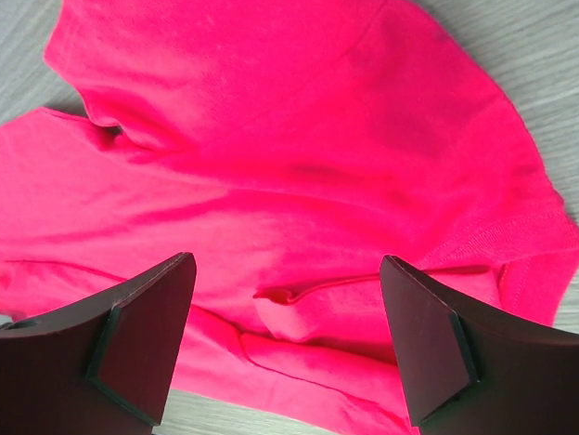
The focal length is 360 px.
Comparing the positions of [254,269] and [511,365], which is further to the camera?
[254,269]

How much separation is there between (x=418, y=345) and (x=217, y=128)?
0.179 meters

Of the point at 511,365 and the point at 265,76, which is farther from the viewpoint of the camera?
the point at 265,76

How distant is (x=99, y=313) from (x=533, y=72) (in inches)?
7.09

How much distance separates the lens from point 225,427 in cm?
39.1

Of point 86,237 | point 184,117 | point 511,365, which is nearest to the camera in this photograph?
point 511,365

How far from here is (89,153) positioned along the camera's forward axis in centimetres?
31.0

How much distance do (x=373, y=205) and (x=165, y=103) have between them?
154mm

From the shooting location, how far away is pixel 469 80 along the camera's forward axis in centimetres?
16.1

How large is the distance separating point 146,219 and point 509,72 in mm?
274

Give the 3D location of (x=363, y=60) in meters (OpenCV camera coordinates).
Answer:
(0.036, -0.077, 0.177)

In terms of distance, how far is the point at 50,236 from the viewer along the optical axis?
15.82 inches

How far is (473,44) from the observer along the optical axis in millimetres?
155

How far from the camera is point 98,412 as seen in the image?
0.078 metres

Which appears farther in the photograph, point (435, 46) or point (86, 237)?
point (86, 237)

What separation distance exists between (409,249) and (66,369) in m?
0.177

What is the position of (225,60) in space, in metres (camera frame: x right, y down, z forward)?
(-0.037, -0.091, 0.210)

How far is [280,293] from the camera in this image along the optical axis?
267mm

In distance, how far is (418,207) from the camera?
19.3 cm

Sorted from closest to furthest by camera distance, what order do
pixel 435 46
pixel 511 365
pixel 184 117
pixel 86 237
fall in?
pixel 511 365, pixel 435 46, pixel 184 117, pixel 86 237

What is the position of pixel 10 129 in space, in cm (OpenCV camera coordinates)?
(-27.1, -8.5, 35.2)

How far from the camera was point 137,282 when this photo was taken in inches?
4.19

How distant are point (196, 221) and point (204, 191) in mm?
30
